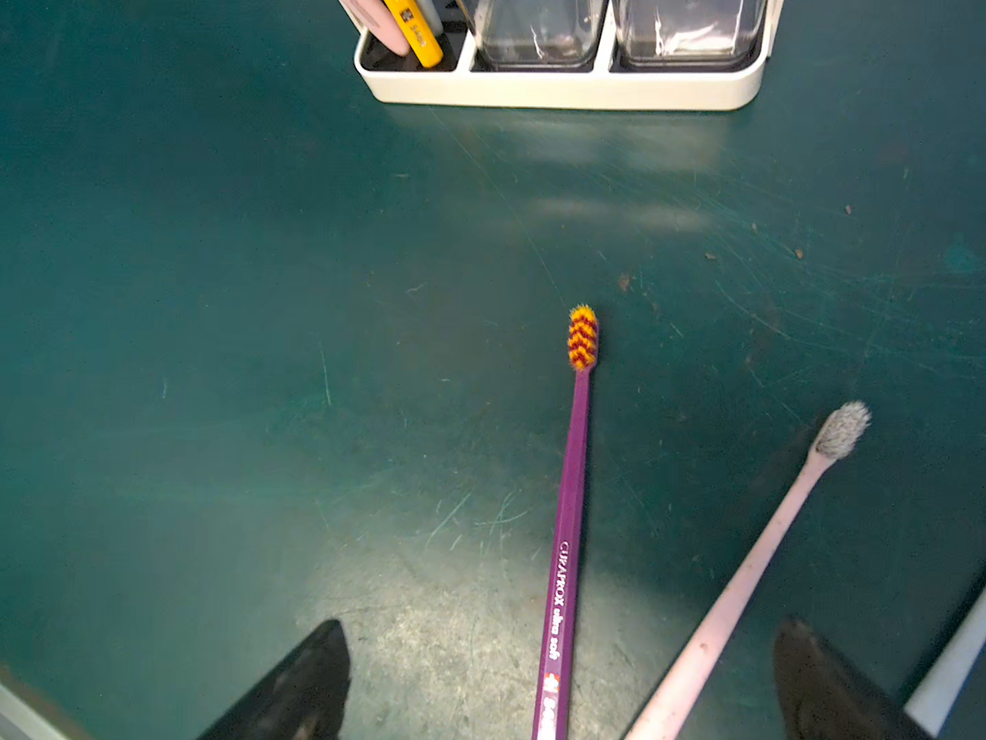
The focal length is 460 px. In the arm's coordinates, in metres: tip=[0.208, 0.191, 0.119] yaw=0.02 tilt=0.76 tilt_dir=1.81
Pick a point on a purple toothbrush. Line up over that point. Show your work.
Purple toothbrush: pixel (568, 559)
Going straight down, the gripper lands at: (606, 586)
Offset right in the picture ≈ -0.017 m
Offset up in the picture ≈ 0.010 m
Picture right, in the arm's axes = (cos(yaw), sin(yaw)) = (cos(0.02), sin(0.02)) = (1.000, 0.020)
Picture up, in the arm's axes = (-sin(yaw), cos(yaw)) = (-0.020, 1.000)
Move = offset right × picture right + offset up × picture up = -0.017 × (1.000, 0.020) + 0.010 × (-0.020, 1.000) = (-0.017, 0.010) m
Goal = tip + move = (0.208, 0.191) + (-0.017, 0.010) = (0.191, 0.201) m
Distance to move = √((-0.017)² + 0.010²) = 0.01972 m
Lined up before moving (within 0.02 m)? 0.01972 < 0.02, so yes
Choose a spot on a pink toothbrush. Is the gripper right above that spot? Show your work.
Pink toothbrush: pixel (732, 608)
Going straight down, the gripper lands at: (606, 586)
Offset right in the picture ≈ 0.051 m
Offset up in the picture ≈ -0.006 m
Picture right, in the arm's axes = (cos(yaw), sin(yaw)) = (cos(0.02), sin(0.02)) = (1.000, 0.020)
Picture up, in the arm's axes = (-sin(yaw), cos(yaw)) = (-0.020, 1.000)
Move = offset right × picture right + offset up × picture up = 0.051 × (1.000, 0.020) + (-0.006) × (-0.020, 1.000) = (0.051, -0.005) m
Goal = tip + move = (0.208, 0.191) + (0.051, -0.005) = (0.259, 0.186) m
Distance to move = √(0.051² + (-0.005)²) = 0.051 m
Lined up (within 0.02 m)? 0.051 ≥ 0.02, so no
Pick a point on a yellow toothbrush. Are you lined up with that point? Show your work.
Yellow toothbrush: pixel (414, 32)
Going straight down, the gripper lands at: (606, 586)
Offset right in the picture ≈ -0.095 m
Offset up in the picture ≈ 0.265 m
Picture right, in the arm's axes = (cos(yaw), sin(yaw)) = (cos(0.02), sin(0.02)) = (1.000, 0.020)
Picture up, in the arm's axes = (-sin(yaw), cos(yaw)) = (-0.020, 1.000)
Move = offset right × picture right + offset up × picture up = -0.095 × (1.000, 0.020) + 0.265 × (-0.020, 1.000) = (-0.100, 0.263) m
Goal = tip + move = (0.208, 0.191) + (-0.100, 0.263) = (0.108, 0.454) m
Distance to move = √((-0.100)² + 0.263²) = 0.281 m
Lined up (within 0.02 m)? 0.281 ≥ 0.02, so no
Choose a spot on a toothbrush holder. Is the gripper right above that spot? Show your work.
Toothbrush holder: pixel (561, 93)
Going straight down, the gripper lands at: (606, 586)
Offset right in the picture ≈ -0.018 m
Offset up in the picture ≈ 0.236 m
Picture right, in the arm's axes = (cos(yaw), sin(yaw)) = (cos(0.02), sin(0.02)) = (1.000, 0.020)
Picture up, in the arm's axes = (-sin(yaw), cos(yaw)) = (-0.020, 1.000)
Move = offset right × picture right + offset up × picture up = -0.018 × (1.000, 0.020) + 0.236 × (-0.020, 1.000) = (-0.023, 0.236) m
Goal = tip + move = (0.208, 0.191) + (-0.023, 0.236) = (0.185, 0.427) m
Distance to move = √((-0.023)² + 0.236²) = 0.237 m
Lined up (within 0.02 m)? 0.237 ≥ 0.02, so no
